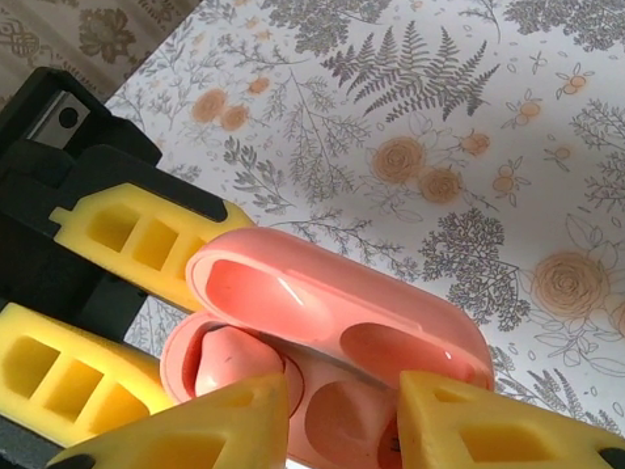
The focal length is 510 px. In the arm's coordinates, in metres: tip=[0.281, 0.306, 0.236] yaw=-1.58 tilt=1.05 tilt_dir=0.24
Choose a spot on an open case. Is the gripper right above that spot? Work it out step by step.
Open case: pixel (313, 305)
Where the gripper would land: (359, 402)
Gap right in the picture ~ -0.001 m
Gap up in the picture ~ 0.014 m
Picture right, in the arm's axes = (cos(yaw), sin(yaw)) = (cos(-1.58), sin(-1.58)) = (-0.009, -1.000)
Picture up, in the arm's axes = (-sin(yaw), cos(yaw)) = (1.000, -0.009)
Move = gap right * picture right + gap up * picture up = -0.001 * (-0.009, -1.000) + 0.014 * (1.000, -0.009) = (0.014, 0.001) m
New position = tip + move = (0.281, 0.306) + (0.014, 0.001) = (0.295, 0.307) m
Length of the move = sqrt(0.014**2 + 0.001**2) = 0.014 m
Lined up (within 0.02 m)? 0.014 < 0.02, so yes
